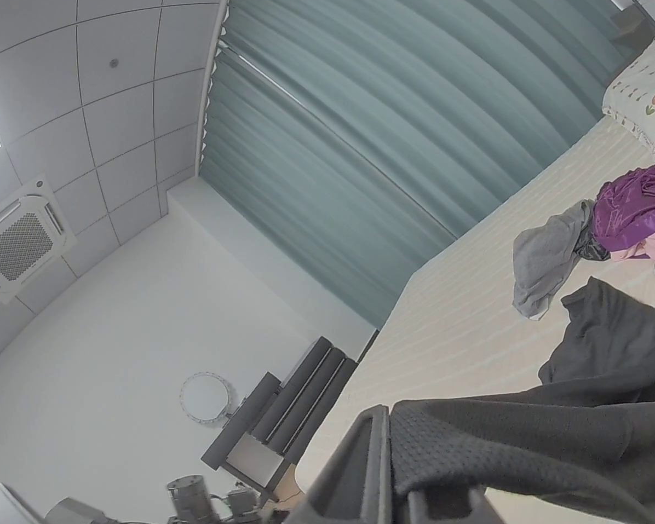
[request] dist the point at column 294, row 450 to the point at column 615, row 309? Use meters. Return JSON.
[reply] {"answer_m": 2.737}
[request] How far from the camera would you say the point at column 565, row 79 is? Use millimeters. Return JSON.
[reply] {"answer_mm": 959}
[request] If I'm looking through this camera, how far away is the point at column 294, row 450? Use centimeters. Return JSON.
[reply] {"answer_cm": 234.1}
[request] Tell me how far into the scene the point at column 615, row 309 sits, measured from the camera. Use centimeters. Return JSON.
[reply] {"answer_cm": 31.2}
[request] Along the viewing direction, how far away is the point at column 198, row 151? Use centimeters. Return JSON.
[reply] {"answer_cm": 303.9}
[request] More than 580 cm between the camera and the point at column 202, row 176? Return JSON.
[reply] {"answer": false}
